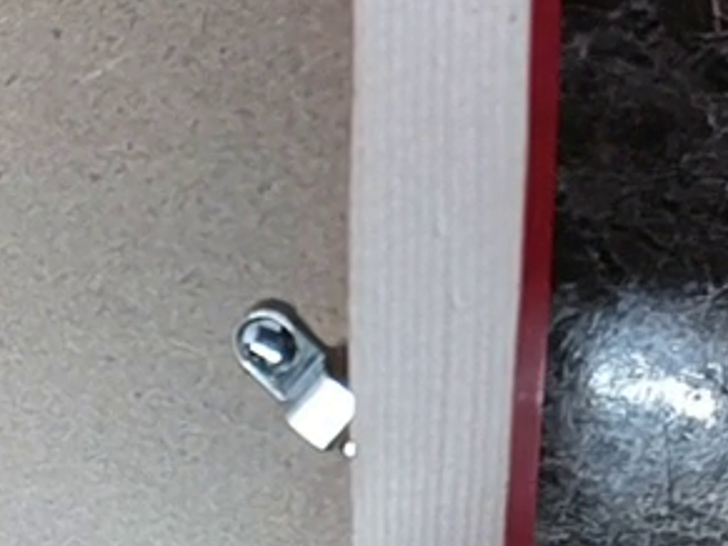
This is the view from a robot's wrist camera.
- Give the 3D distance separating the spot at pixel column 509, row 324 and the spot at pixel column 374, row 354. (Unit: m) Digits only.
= 0.013
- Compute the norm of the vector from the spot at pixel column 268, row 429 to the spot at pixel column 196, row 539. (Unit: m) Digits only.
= 0.027
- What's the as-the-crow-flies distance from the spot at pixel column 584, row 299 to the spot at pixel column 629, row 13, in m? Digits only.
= 0.044
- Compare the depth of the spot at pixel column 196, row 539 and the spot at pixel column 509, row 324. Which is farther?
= spot at pixel column 196, row 539
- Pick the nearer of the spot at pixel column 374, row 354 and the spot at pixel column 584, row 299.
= spot at pixel column 374, row 354
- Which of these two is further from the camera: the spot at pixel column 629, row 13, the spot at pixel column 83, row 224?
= spot at pixel column 83, row 224
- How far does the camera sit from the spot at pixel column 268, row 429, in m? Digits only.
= 0.129
